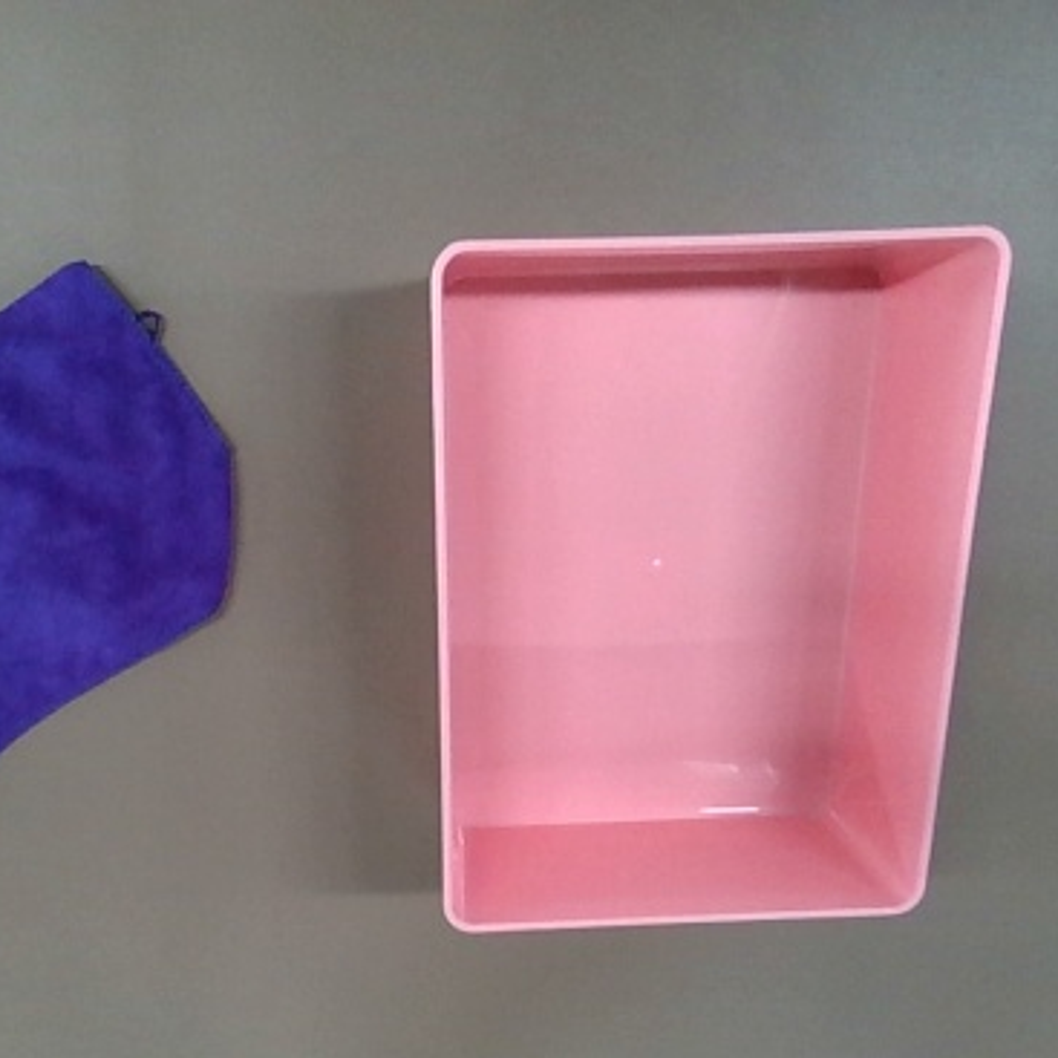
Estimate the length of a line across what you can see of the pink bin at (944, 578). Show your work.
Physical size ≈ 25.3 cm
Edges: (439, 586), (966, 575)
Apparent size = sqrt((966 - 439)^2 + (586 - 575)^2) = 527 px
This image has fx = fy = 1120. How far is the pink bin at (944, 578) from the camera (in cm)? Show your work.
Depth = focal length * physical size / apparent size = 1120 * 25.3 / 527 = 53.8 cm
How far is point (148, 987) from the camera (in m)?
0.678
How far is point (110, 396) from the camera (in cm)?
55.9
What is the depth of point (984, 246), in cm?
46.2
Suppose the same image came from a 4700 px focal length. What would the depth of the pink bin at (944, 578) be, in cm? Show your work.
Depth = focal length * physical size / apparent size = 4700 * 25.3 / 527 = 225.6 cm
